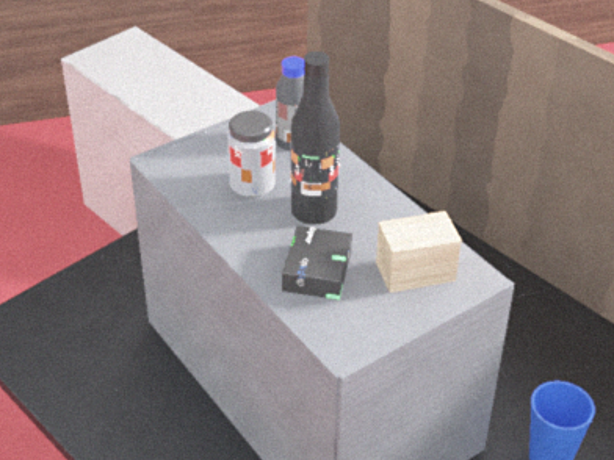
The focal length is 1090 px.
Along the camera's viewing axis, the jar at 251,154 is 137 cm out.
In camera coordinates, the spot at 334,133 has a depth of 130 cm.
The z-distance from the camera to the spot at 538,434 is 144 cm.
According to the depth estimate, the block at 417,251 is 126 cm from the camera.
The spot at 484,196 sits 179 cm from the camera.
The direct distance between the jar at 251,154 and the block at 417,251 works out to 26 cm.
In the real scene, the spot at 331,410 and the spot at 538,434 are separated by 35 cm, point to point.
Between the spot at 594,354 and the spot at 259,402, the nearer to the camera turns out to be the spot at 259,402.
